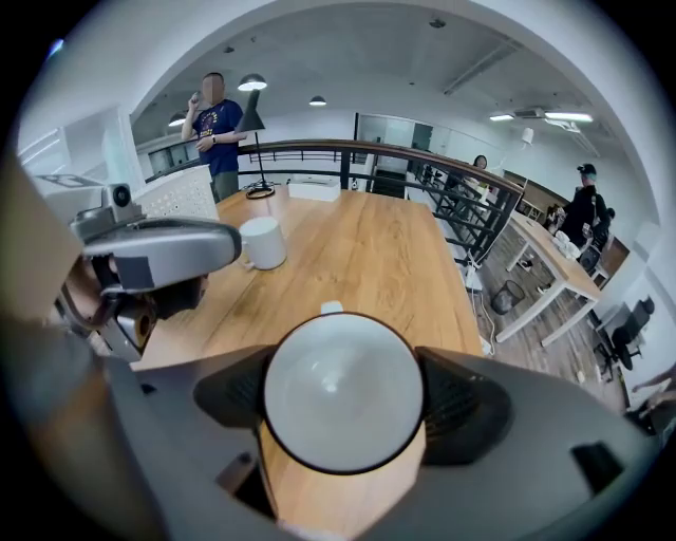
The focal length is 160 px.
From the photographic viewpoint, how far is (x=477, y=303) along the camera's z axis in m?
1.236

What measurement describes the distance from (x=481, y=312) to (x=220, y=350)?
174.9cm

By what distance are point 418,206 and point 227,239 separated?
77.1 centimetres

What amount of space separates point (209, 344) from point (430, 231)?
25.61 inches

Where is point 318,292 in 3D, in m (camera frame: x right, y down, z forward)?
(-0.052, 0.043, 0.300)

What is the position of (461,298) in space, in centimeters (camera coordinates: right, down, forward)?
(25.2, 6.3, 30.1)

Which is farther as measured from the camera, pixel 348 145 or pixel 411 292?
pixel 348 145

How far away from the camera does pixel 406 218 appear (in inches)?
22.23

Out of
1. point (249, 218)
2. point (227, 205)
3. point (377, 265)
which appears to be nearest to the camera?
point (377, 265)

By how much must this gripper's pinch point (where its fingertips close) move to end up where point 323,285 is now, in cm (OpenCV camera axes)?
(-3.7, -2.1, 20.5)

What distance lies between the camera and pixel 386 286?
1.046 feet

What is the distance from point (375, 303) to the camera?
0.945 ft

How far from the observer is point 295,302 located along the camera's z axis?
28.0 cm

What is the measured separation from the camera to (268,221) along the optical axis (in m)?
0.301

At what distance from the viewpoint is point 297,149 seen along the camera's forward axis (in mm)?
966

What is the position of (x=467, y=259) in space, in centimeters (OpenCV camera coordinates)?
(119.5, -10.2, 133.9)

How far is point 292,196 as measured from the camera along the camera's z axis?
661 millimetres

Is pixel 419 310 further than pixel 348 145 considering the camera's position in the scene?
No

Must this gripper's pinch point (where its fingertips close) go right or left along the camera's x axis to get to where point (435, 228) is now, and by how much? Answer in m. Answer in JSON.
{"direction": "right", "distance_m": 0.334}

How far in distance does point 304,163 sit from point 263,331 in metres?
7.345

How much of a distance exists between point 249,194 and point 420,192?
3.989m

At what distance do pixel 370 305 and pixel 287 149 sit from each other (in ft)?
4.187

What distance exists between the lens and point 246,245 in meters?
0.274

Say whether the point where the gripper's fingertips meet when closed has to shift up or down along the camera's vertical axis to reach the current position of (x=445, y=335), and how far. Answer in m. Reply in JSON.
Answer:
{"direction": "down", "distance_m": 0.063}

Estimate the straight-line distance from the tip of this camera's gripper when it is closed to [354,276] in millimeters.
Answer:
233

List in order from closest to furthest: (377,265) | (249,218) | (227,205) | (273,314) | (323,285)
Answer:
1. (273,314)
2. (323,285)
3. (377,265)
4. (249,218)
5. (227,205)

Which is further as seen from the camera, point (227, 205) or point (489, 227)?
point (489, 227)
